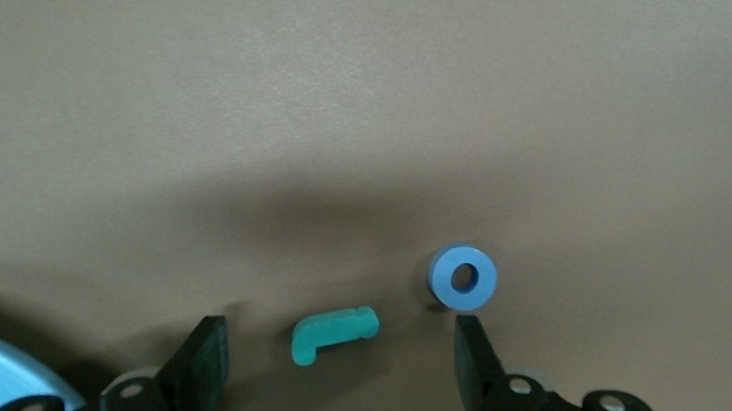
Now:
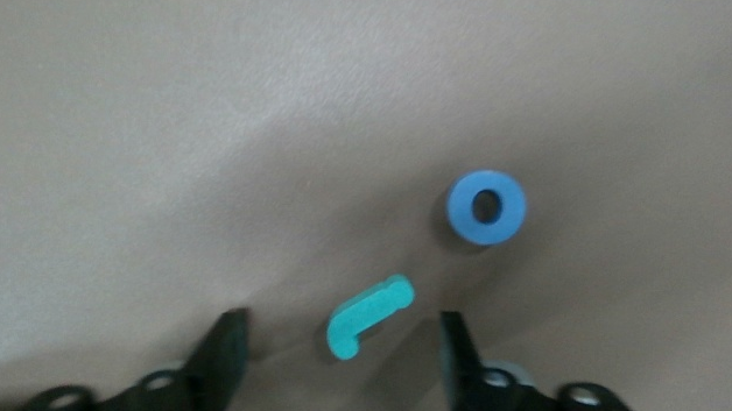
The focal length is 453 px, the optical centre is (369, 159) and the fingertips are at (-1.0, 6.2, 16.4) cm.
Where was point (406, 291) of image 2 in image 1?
[372, 324]
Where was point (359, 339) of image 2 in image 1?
[319, 351]
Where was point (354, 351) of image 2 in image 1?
[312, 360]
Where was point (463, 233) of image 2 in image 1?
[439, 295]
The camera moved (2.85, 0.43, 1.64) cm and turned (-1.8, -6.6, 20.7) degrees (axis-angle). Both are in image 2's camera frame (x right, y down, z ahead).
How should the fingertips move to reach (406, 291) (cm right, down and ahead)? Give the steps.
Match in image 1: (372, 324)
Lens distortion: small
Without the rotation = (372, 324) rotated by (1.8, 6.6, -20.7) degrees = (479, 290)
Parallax in x = 479 - 406 = 73 px
Pixels from centre = 479 - 369 = 110 px
Depth = (focal length × move right - pixels from centre × move ahead) / parallax = (453 × 2.85 - 110 × 1.64) / 73 = (1291.05 - 180.4) / 73 = 1110.65 / 73 = 15.2 cm
Right of the camera = (x - centre x) × depth / focal length = (406 - 369) × 15.2 / 453 = 1.2 cm
Down from the camera = (y - centre y) × depth / focal length = (291 - 159) × 15.2 / 453 = 4.4 cm
From the fingertips = (right, down, depth) - fingertips = (1.2, 4.4, 15.2) - (-1.0, 6.2, 16.4) = (2.2, -1.8, -1.2) cm
Between the fingers? no
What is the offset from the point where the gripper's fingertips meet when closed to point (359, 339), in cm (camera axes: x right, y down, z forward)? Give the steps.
Match in image 1: (319, 351)
Lens distortion: small
Without the rotation = (319, 351) rotated by (1.8, 6.6, -20.7) degrees = (438, 331)
Parallax in x = 438 - 359 = 79 px
Pixels from centre = 438 - 369 = 69 px
Depth = (focal length × move right - pixels from centre × move ahead) / parallax = (453 × 2.85 - 69 × 1.64) / 79 = (1291.05 - 113.16) / 79 = 1177.89 / 79 = 14.9 cm
Right of the camera = (x - centre x) × depth / focal length = (359 - 369) × 14.9 / 453 = -0.3 cm
Down from the camera = (y - centre y) × depth / focal length = (339 - 159) × 14.9 / 453 = 5.9 cm
From the fingertips = (right, down, depth) - fingertips = (-0.3, 5.9, 14.9) - (-1.0, 6.2, 16.4) = (0.7, -0.3, -1.5) cm
Between the fingers? yes
